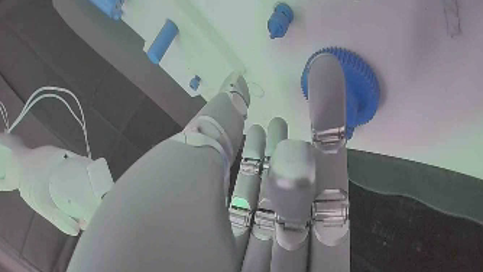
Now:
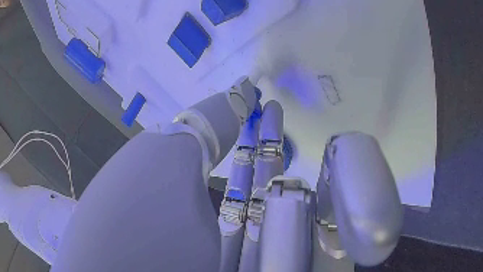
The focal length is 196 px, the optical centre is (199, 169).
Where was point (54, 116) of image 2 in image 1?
[69, 77]
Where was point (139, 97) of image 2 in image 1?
[170, 26]
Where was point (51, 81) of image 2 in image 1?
[65, 41]
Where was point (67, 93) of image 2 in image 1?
[82, 52]
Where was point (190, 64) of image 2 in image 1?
out of view
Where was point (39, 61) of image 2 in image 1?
[53, 22]
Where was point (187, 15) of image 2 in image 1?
out of view
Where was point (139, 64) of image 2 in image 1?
out of view
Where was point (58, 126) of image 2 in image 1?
[73, 87]
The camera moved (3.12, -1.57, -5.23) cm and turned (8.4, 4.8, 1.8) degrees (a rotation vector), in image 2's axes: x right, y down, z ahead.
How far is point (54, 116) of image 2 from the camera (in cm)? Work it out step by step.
Match in image 1: (69, 77)
Lens distortion: too large to triangulate
Depth by eye ≈ 121.7 cm
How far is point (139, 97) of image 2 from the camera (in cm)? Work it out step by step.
Match in image 1: (170, 26)
Lens distortion: too large to triangulate
Depth by eye ≈ 25.6 cm
